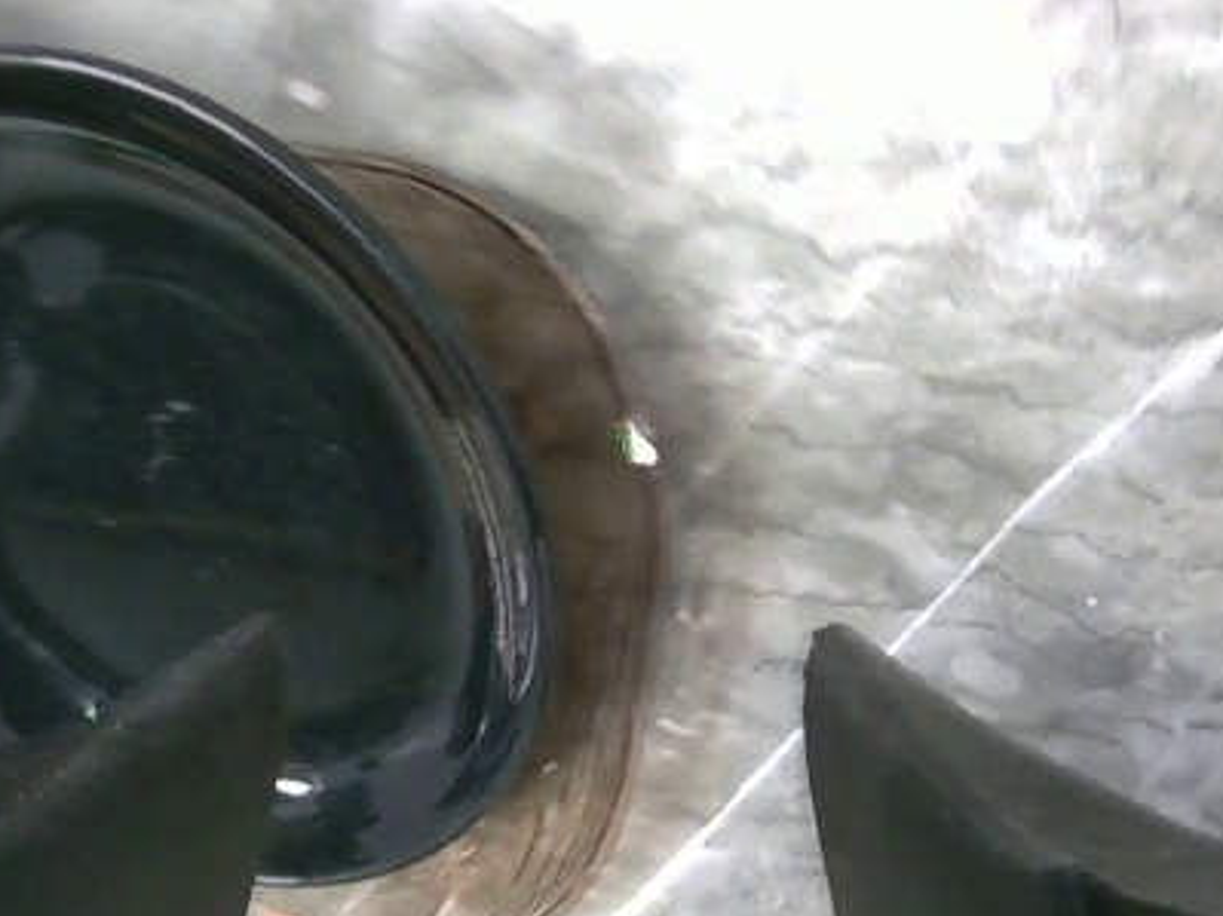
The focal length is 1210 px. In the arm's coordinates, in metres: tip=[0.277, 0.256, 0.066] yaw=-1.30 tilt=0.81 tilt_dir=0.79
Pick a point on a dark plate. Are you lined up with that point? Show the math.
Dark plate: at (194, 399)
Going straight down, the gripper lands at: (706, 557)
Offset right in the picture ≈ -0.080 m
Offset up in the picture ≈ 0.024 m
Picture right, in the arm's axes = (cos(yaw), sin(yaw)) = (cos(-1.30), sin(-1.30)) = (0.267, -0.964)
Picture up, in the arm's axes = (-sin(yaw), cos(yaw)) = (0.964, 0.267)
Move = offset right * picture right + offset up * picture up = -0.080 * (0.267, -0.964) + 0.024 * (0.964, 0.267) = (0.002, 0.084) m
New position = tip + move = (0.277, 0.256) + (0.002, 0.084) = (0.279, 0.340) m
Distance to move = sqrt(0.002^2 + 0.084^2) = 0.084 m
Lined up (within 0.02 m)? 0.084 >= 0.02, so no
